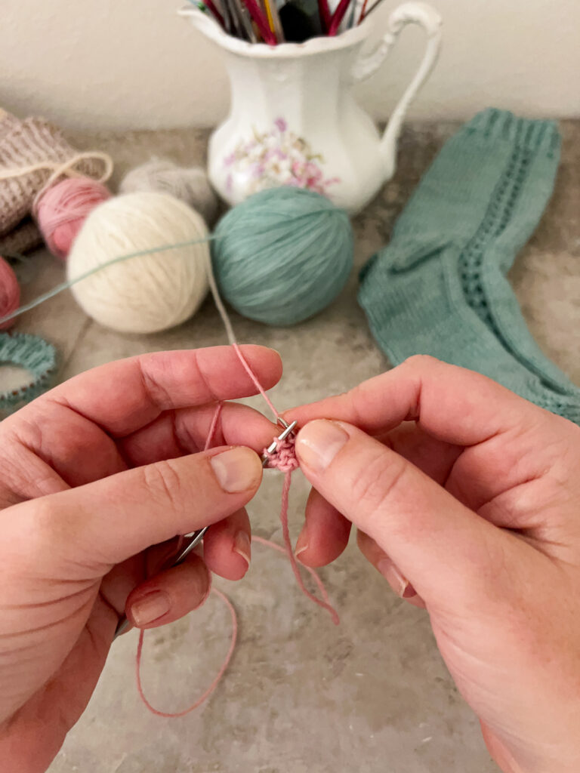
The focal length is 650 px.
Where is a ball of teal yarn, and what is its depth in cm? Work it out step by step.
Position in the image: (283, 255)
Edges: (220, 289), (348, 220)
Size in pixels = sqrt((348 - 220)^2 + (289 - 220)^2) = 145 px
Real size ≈ 8.7 cm
Distance from the camera = focal length * real size / size in pixels = 650 * 8.7 / 145 = 39.0 cm
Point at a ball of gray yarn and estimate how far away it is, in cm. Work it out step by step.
Position in the image: (174, 185)
Edges: (131, 170), (217, 199)
Size in pixels = sqrt((217 - 131)^2 + (199 - 170)^2) = 91 px
Real size ≈ 6.1 cm
Distance from the camera = focal length * real size / size in pixels = 650 * 6.1 / 91 = 43.6 cm
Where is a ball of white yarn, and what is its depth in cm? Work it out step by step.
Position in the image: (146, 275)
Edges: (104, 325), (177, 200)
Size in pixels = sqrt((177 - 104)^2 + (325 - 200)^2) = 145 px
Real size ≈ 8.5 cm
Distance from the camera = focal length * real size / size in pixels = 650 * 8.5 / 145 = 38.1 cm
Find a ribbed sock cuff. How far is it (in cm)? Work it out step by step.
Position in the image: (514, 130)
Edges: (468, 121), (559, 139)
Size in pixels = sqrt((559 - 468)^2 + (139 - 121)^2) = 93 px
Real size ≈ 6.8 cm
Distance from the camera = focal length * real size / size in pixels = 650 * 6.8 / 93 = 47.5 cm
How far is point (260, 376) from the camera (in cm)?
30.2
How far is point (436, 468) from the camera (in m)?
0.322
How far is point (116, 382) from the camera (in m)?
0.294
